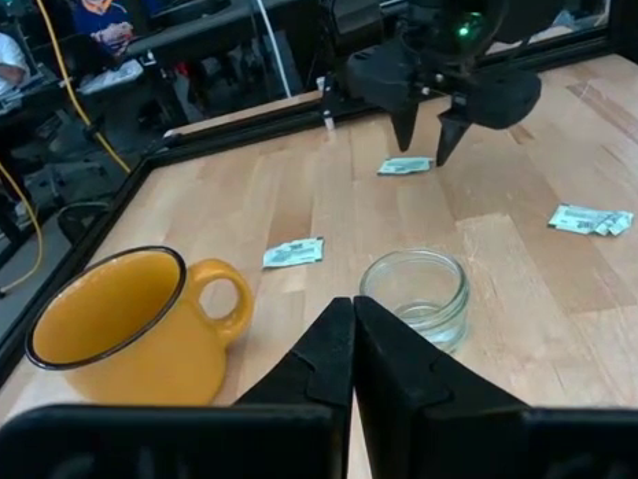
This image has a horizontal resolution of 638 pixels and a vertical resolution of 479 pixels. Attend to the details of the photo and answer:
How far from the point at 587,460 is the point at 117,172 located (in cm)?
352.4

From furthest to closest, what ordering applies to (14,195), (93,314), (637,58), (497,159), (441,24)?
(14,195)
(637,58)
(497,159)
(441,24)
(93,314)

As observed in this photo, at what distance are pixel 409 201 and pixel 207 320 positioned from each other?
0.820 ft

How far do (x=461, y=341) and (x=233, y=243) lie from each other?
0.923ft

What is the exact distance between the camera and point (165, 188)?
2.237 ft

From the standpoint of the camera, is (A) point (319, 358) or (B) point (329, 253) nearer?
(A) point (319, 358)

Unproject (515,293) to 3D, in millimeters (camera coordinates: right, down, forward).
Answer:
(149, 41, 339)

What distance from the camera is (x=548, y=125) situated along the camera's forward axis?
52.3cm

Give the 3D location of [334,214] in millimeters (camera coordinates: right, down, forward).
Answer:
(17, -27, 495)

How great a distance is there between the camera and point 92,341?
33.0 centimetres

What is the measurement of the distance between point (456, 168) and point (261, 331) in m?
0.287

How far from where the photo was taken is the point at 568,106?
54.5 cm

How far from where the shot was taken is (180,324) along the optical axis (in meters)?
0.290

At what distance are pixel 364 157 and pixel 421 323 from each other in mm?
344

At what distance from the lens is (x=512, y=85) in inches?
15.13

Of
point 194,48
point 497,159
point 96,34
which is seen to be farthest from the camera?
point 96,34

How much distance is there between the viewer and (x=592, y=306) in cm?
31.1

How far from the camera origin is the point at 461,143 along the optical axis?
1.790 ft

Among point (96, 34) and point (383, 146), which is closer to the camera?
point (383, 146)

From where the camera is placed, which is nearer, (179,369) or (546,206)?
(179,369)

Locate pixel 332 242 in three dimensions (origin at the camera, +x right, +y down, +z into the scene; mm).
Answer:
(14, 3, 455)

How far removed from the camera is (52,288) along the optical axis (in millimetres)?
501

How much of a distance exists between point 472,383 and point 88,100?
2.252 meters
